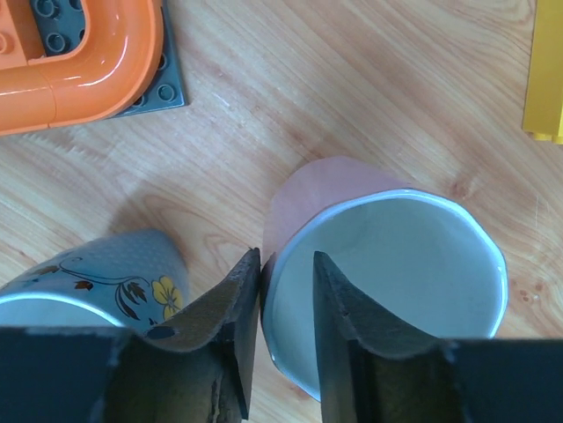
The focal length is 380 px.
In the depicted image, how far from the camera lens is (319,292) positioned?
116 mm

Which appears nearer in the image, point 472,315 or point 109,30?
point 472,315

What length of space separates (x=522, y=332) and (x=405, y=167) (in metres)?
0.149

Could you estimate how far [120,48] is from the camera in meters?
0.180

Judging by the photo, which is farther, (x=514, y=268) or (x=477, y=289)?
(x=514, y=268)

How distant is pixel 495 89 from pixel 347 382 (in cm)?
20.7

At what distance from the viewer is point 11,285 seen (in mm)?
140

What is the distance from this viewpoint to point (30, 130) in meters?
0.190

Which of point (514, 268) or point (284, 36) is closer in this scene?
point (284, 36)

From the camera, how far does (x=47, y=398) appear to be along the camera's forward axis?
31 mm

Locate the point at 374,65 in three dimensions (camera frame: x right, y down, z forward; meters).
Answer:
(0.051, -0.080, 0.207)

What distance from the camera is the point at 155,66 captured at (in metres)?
0.188

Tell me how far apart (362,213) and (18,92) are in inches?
7.34

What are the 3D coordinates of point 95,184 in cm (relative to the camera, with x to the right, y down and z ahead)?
(-10.9, -1.6, 22.6)

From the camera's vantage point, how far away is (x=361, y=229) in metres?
0.214

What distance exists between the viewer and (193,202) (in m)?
0.229

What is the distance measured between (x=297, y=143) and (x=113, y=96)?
0.322 feet

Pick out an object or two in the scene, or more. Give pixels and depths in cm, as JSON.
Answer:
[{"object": "pinkish cup", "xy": [386, 264], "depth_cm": 18.6}, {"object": "tabletop", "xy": [351, 88], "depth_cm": 21.0}, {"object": "blue cup", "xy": [105, 273], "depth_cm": 15.3}]
